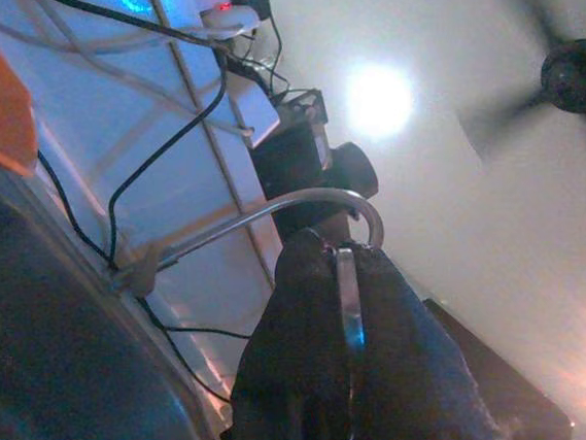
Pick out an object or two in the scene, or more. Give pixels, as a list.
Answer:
- faucet (275, 209)

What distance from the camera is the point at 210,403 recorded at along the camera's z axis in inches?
28.48

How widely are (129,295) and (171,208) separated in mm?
137

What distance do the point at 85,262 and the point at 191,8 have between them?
29.8 centimetres

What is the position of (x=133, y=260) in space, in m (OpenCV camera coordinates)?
(-0.213, 0.054, 0.558)

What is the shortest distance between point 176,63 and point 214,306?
383 mm

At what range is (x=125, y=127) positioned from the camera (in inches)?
18.81

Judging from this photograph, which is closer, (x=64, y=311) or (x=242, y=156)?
(x=64, y=311)

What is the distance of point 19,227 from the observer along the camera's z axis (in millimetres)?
387

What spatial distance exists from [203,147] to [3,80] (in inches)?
9.84

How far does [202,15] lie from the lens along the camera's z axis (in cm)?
47.8

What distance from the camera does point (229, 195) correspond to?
581mm

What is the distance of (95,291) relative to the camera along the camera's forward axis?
473 mm

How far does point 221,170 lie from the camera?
55.7 cm

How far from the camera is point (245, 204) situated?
58.0cm

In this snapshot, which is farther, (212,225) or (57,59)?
(212,225)

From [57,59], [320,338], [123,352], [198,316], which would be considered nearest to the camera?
[320,338]

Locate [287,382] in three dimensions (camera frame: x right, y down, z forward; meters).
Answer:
(-0.001, 0.025, 0.062)
